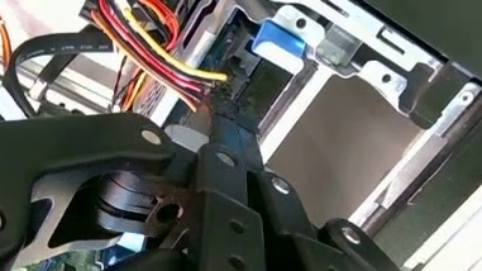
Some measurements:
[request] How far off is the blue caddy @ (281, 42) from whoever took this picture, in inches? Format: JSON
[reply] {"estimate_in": 6.3}
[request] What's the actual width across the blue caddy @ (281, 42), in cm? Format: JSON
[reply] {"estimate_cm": 1.7}
